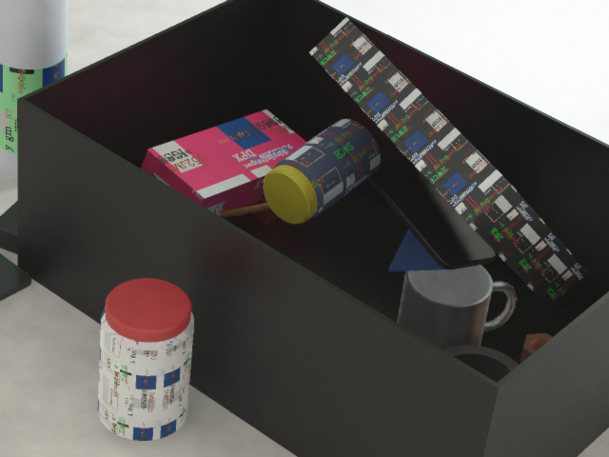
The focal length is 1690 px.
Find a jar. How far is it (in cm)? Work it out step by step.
Location: (145, 359)
Opposite edges: (141, 440), (149, 278)
Size in the image = sqrt((149 - 141)**2 + (440 - 278)**2) = 162 px
Actual size ~ 15.9 cm
Depth = focal length * actual size / size in the image = 1690 * 15.9 / 162 = 165.9 cm
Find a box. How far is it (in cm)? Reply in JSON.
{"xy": [224, 161], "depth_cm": 183.5}
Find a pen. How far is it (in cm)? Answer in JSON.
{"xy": [245, 210], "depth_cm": 182.3}
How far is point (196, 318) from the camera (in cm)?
166.9
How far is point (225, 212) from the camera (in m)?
1.820
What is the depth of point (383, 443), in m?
1.559
